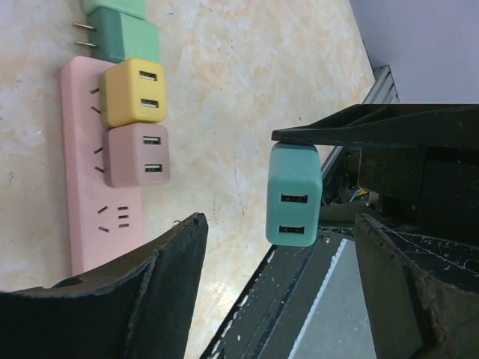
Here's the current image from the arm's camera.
**Suppose a gust pushed the yellow plug located at 132,80 rightward in the camera's view. Would that bring it nearer to the teal plug located at 295,182 side to side?**
yes

**If objects in the photo were listed from top to bottom, which of the teal plug located at 295,182 or the yellow plug located at 132,80 would come later?**
the teal plug

**Approaching the teal plug located at 295,182 to sweep it apart from the pink power strip: come at it from the right or left, in camera terms?**
left

**Sorting the pink power strip and the green plug located at 123,37 by pixel row counted from the top, largest first, which ends up first in the list: the pink power strip or the green plug located at 123,37?**
the pink power strip

**In pixel coordinates with the origin at the top-left and y increasing downward, which has the larger y value: the green plug located at 123,37 or the pink power strip?**
the pink power strip

